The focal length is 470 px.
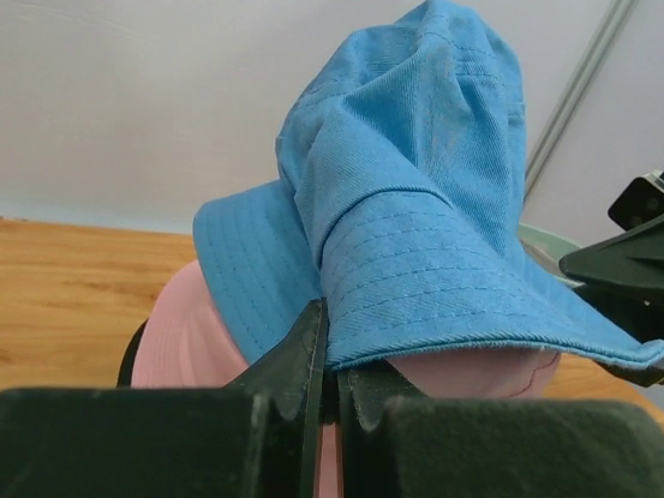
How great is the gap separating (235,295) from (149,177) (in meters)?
0.52

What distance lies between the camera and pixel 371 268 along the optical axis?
0.380 ft

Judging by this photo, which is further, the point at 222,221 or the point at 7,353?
the point at 7,353

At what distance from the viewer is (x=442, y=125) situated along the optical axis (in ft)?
0.54

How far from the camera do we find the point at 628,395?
0.70 m

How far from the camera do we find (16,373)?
0.37 meters

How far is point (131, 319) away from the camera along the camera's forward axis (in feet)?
1.56

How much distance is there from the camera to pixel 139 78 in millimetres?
571

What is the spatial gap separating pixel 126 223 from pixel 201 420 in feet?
2.21

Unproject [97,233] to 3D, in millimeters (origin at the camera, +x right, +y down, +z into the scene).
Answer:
(-298, -20, 594)

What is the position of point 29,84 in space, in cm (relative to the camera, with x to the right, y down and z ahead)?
(-33.9, -18.4, 52.4)

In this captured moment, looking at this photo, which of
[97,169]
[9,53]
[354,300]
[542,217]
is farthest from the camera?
[542,217]

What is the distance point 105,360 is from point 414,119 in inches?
14.80

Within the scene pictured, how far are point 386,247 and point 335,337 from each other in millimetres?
28

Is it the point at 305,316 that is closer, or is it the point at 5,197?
the point at 305,316

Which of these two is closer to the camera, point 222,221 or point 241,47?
point 222,221

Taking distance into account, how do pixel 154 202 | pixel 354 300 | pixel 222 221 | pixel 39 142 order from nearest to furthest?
pixel 354 300, pixel 222 221, pixel 39 142, pixel 154 202

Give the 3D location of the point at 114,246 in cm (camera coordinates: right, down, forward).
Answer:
(-27.1, -0.3, 58.3)

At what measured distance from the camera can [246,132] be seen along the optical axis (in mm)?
667

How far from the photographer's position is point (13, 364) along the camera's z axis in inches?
14.93

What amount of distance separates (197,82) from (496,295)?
0.59 m

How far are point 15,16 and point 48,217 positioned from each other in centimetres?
23.4

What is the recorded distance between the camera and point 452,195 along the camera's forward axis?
0.517 feet
